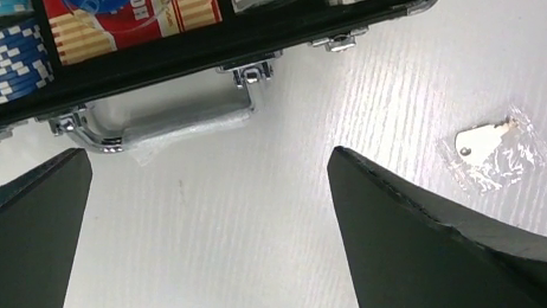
Q: Can I get the width of the small plastic bag at pixel (488, 156)? Answer in a sentence.
A: It measures about 4.9 centimetres.
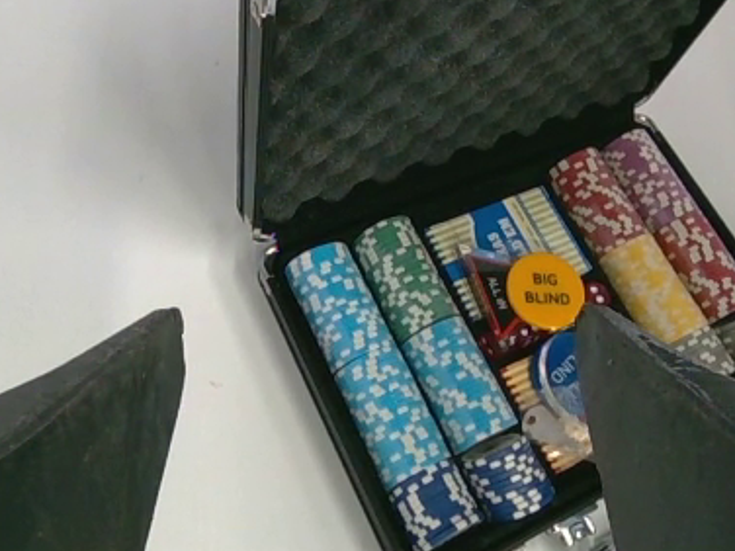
Q: Can I get the width of the orange round button? Answer in a sentence.
A: It measures about 4.7 centimetres.
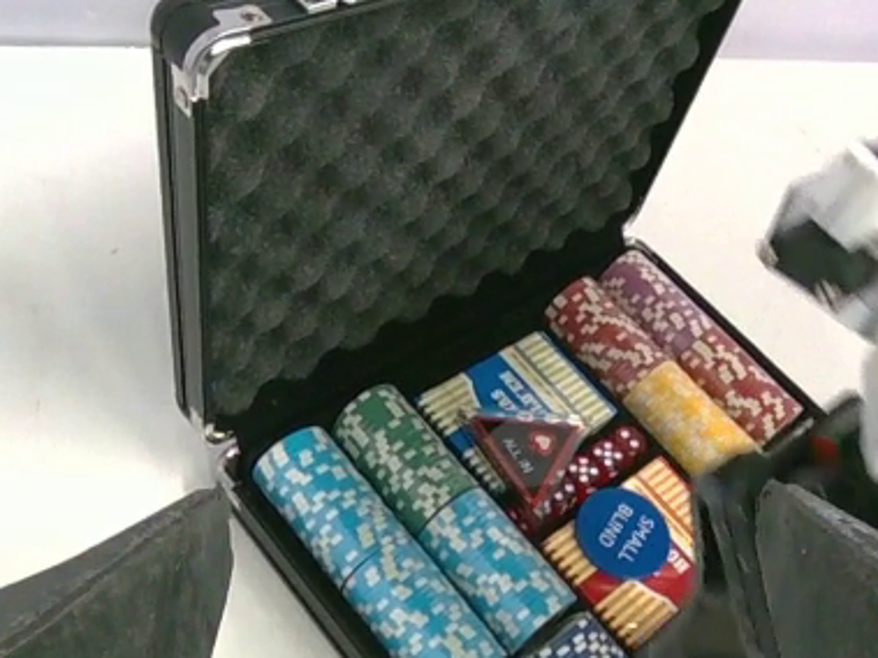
Q: Can I get the width of the blue button? Answer in a sentence.
A: It measures about 4.7 centimetres.
